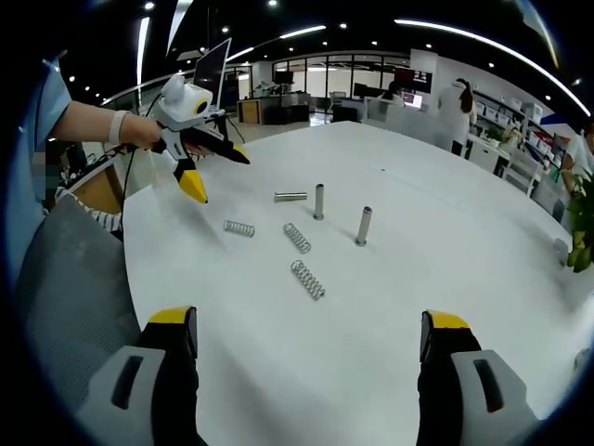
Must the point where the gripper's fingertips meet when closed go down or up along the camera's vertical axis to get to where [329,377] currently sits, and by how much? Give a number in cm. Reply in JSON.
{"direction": "down", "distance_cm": 7.2}

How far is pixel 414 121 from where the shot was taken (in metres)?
0.891

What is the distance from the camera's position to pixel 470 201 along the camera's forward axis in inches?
14.80

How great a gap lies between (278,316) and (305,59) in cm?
678.2

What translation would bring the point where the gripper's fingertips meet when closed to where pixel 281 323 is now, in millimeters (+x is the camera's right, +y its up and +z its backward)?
(-27, -36, -56)

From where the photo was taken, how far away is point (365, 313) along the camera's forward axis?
0.188 metres

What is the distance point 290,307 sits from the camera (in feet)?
0.647

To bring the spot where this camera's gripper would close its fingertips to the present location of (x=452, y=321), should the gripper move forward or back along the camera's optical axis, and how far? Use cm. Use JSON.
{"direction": "back", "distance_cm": 5.2}

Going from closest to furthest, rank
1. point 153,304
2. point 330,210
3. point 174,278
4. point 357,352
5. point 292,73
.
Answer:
point 357,352 < point 153,304 < point 174,278 < point 330,210 < point 292,73

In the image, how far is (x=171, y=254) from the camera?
249 mm

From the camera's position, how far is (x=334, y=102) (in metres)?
4.433

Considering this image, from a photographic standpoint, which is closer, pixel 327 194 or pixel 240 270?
pixel 240 270

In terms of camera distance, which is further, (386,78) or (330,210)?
(386,78)

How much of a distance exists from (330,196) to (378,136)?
0.623m

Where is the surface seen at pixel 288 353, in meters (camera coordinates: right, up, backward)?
(-0.016, -0.118, -0.157)

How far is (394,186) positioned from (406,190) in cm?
3.0

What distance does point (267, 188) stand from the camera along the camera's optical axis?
0.391m

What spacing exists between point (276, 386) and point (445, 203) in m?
0.454

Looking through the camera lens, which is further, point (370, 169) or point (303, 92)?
point (303, 92)

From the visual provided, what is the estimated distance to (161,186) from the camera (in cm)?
43.1

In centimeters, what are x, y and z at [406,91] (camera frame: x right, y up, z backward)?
(167.4, 224.4, -236.7)

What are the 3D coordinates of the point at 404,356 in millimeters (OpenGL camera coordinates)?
(98, -127, -146)

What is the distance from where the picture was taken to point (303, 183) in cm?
40.7

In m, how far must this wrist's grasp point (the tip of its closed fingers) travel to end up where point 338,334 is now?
0.070

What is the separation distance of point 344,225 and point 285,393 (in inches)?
9.53

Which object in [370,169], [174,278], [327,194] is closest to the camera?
[174,278]

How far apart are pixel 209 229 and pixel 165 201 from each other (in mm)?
193
